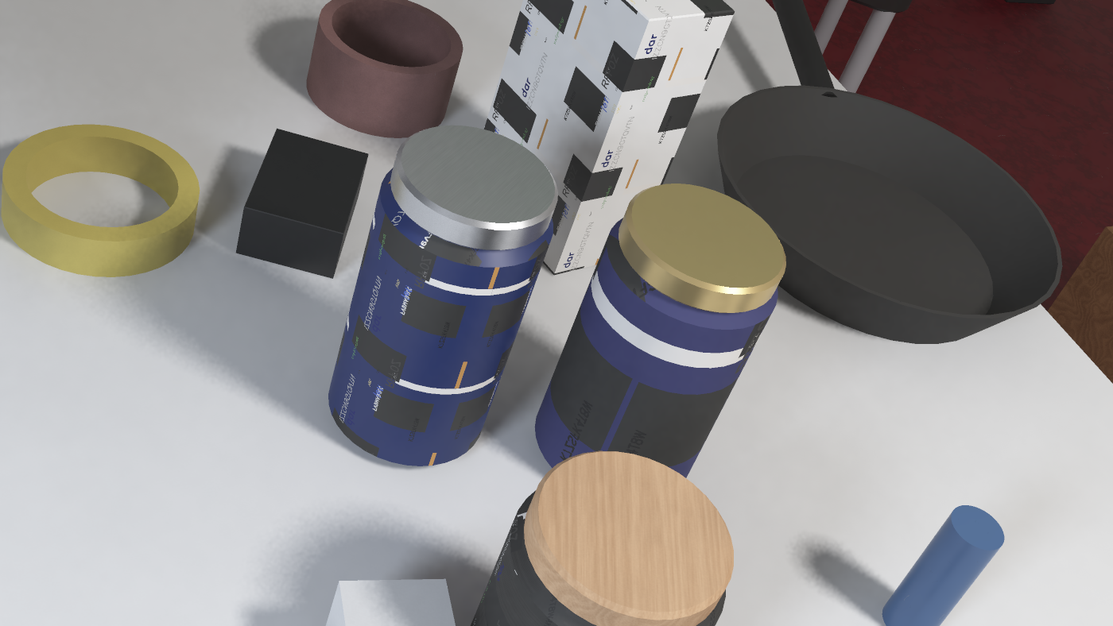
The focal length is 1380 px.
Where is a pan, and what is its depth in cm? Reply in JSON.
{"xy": [882, 207], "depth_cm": 96.4}
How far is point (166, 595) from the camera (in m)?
0.574
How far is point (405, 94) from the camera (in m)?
0.844
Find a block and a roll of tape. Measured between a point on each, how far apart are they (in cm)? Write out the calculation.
Block: at (302, 203), depth ≈ 73.9 cm
Roll of tape: at (93, 241), depth ≈ 68.5 cm
Difference in the image plane ≈ 9.7 cm
Depth difference = 73.9 - 68.5 = 5.4 cm
Straight-line distance = sqrt(difference in the image plane^2 + depth difference^2) = sqrt(9.7^2 + 5.4^2) = 11.1 cm
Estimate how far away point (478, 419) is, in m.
0.661
